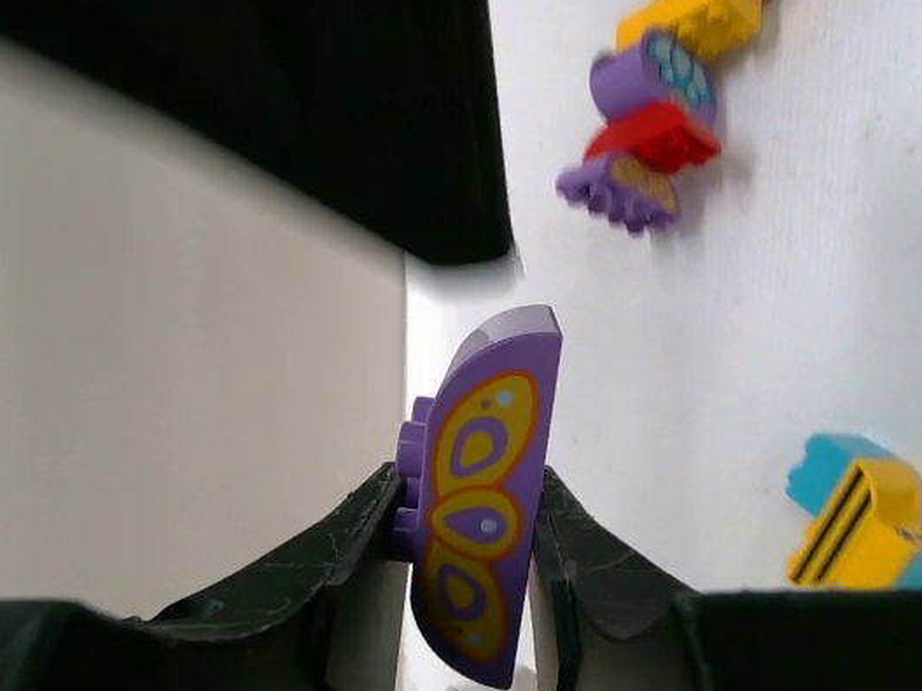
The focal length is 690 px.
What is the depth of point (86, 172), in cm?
43.3
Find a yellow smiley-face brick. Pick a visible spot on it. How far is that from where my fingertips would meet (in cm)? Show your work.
Where the fingertips would meet: at (464, 478), depth ~ 14.9 cm
Yellow smiley-face brick: at (714, 9), depth ~ 30.9 cm
Ahead = object depth - fingertip depth = 30.9 - 14.9 = 16.0 cm
Right of the fingertips ~ 10.8 cm
Down from the fingertips ~ -19.6 cm
Distance = sqrt(ahead**2 + right**2 + down**2) = sqrt(16.0**2 + 10.8**2 + (-19.6)**2) = 27.5 cm
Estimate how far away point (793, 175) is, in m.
0.323
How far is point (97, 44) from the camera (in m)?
0.064
